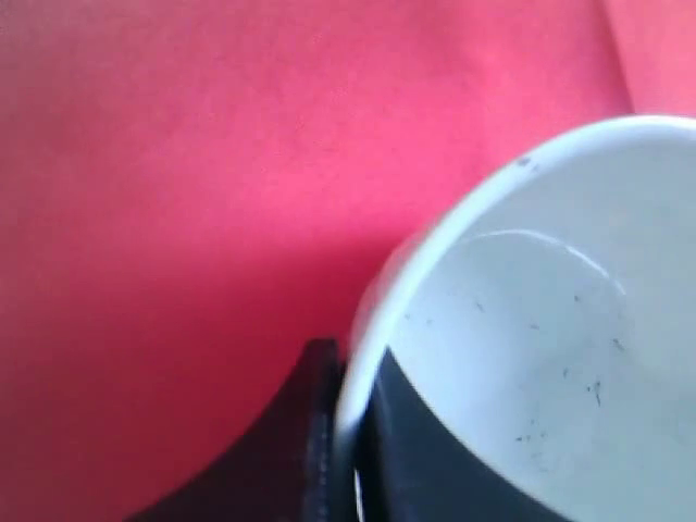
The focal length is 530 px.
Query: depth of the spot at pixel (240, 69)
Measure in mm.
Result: Approximately 142 mm.
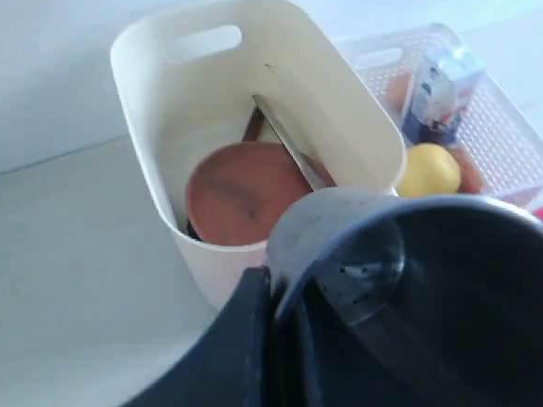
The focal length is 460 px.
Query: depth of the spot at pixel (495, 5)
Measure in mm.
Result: Approximately 600 mm.
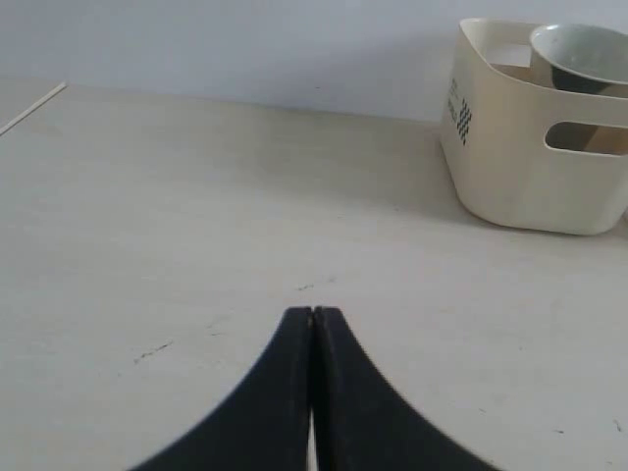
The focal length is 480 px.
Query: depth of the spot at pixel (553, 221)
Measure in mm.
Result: Approximately 460 mm.
